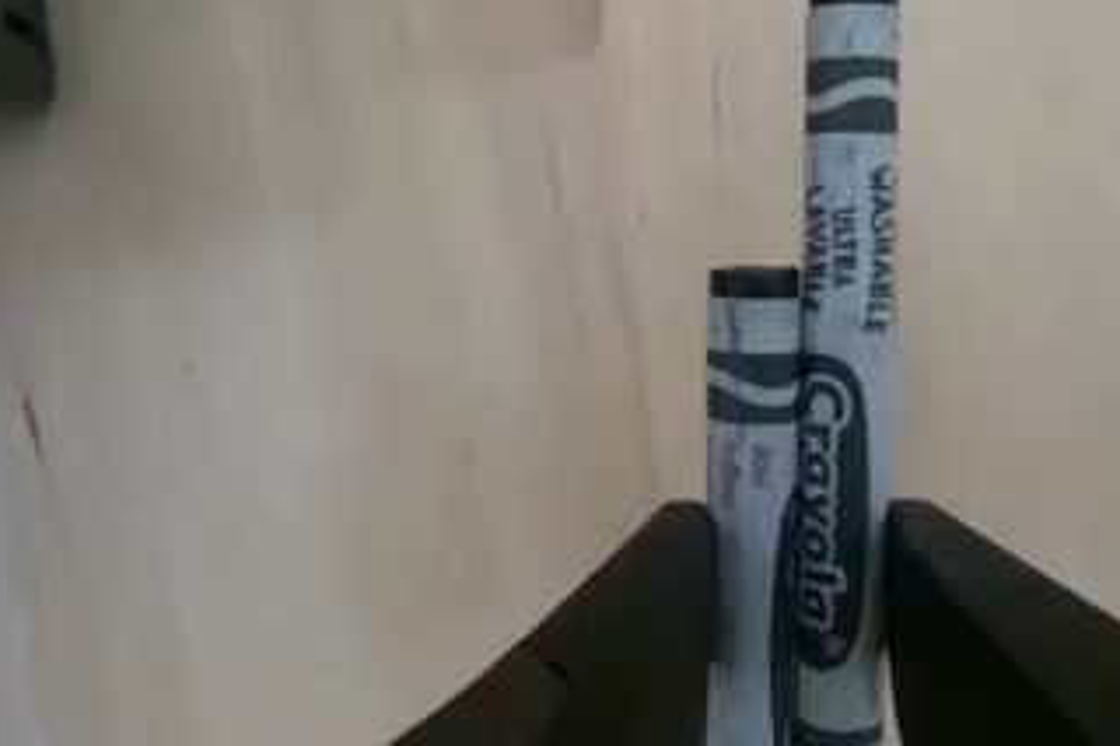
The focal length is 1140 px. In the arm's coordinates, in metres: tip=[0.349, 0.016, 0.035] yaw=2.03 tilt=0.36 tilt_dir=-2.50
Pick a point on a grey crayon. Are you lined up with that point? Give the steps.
Grey crayon: at (834, 376)
Spot straight below the gripper: (812, 540)
Offset right in the picture ≈ 0.001 m
Offset up in the picture ≈ 0.016 m
Picture right, in the arm's axes = (cos(yaw), sin(yaw)) = (cos(2.03), sin(2.03)) = (-0.443, 0.896)
Picture up, in the arm's axes = (-sin(yaw), cos(yaw)) = (-0.896, -0.443)
Move = offset right × picture right + offset up × picture up = 0.001 × (-0.443, 0.896) + 0.016 × (-0.896, -0.443) = (-0.015, -0.006) m
New position = tip + move = (0.349, 0.016) + (-0.015, -0.006) = (0.334, 0.010) m
Length of the move = √((-0.015)² + (-0.006)²) = 0.016 m
Lined up (within 0.02 m)? 0.016 < 0.02, so yes
